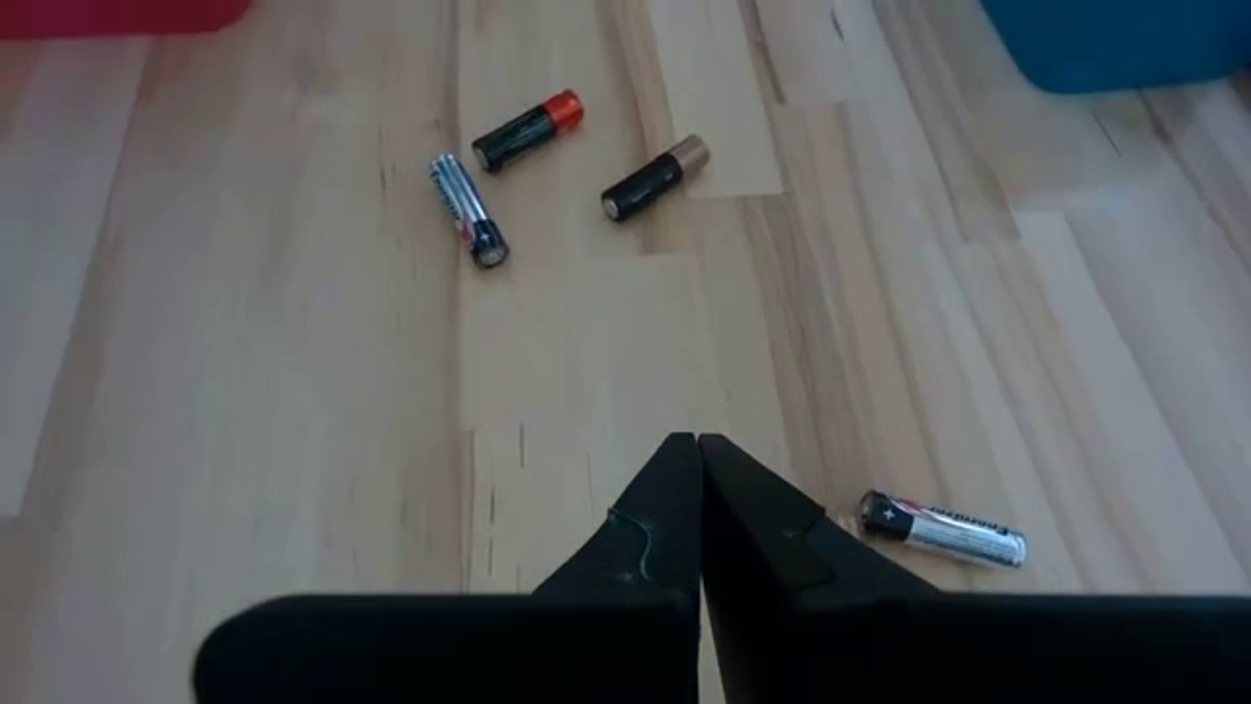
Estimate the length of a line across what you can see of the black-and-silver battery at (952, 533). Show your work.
True size ≈ 5.3 cm
Opposite edges: (860, 509), (1027, 554)
Size in pixels = sqrt((1027 - 860)^2 + (554 - 509)^2) = 173 px
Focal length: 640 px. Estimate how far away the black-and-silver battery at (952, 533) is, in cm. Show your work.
Distance = focal length * true size / size in pixels = 640 * 5.3 / 173 = 19.6 cm
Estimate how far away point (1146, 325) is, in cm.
24.4
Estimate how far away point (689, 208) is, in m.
0.257
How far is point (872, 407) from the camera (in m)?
0.225
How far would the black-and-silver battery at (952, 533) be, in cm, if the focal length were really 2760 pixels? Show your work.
Distance = focal length * true size / size in pixels = 2760 * 5.3 / 173 = 84.6 cm
